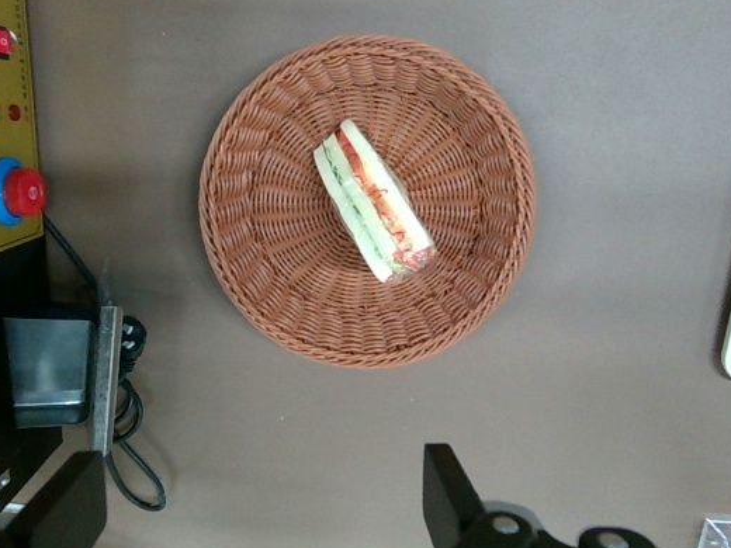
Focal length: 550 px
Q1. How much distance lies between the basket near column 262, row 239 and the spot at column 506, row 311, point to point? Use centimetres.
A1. ~25.9 cm

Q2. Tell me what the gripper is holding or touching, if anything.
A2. The gripper doesn't appear to be holding or touching anything.

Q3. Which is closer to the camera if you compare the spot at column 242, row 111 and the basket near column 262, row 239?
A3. The spot at column 242, row 111

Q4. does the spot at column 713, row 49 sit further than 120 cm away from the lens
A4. No

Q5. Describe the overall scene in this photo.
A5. A woven brown basket with a wrapped sandwich in it sits on a plain grey surface, seen from above. On the left is some equipment with a yellow panel, a red button and a black cable. Black gripper parts show along the bottom edge.

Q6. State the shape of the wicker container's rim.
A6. Round, roughly circular

